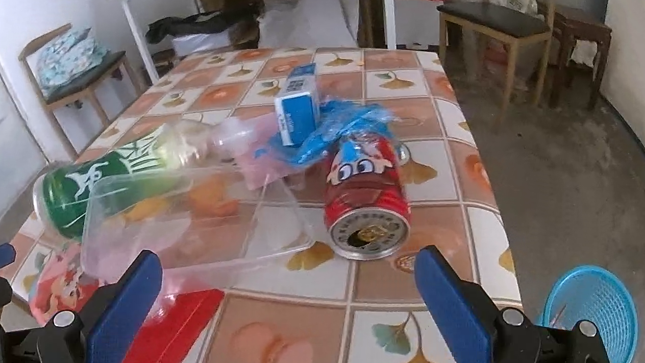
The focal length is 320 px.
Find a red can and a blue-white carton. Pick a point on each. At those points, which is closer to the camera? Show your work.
Red can: at (366, 196), depth ≈ 20.6 cm
Blue-white carton: at (297, 104), depth ≈ 27.8 cm
Compare the depths: 20.6 < 27.8
Closer: red can
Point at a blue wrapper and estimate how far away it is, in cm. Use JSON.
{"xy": [341, 130], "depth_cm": 25.5}
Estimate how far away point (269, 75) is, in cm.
56.4
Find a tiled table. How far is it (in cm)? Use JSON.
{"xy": [392, 339], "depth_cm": 18.0}
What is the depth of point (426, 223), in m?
0.248
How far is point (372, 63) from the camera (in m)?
0.522
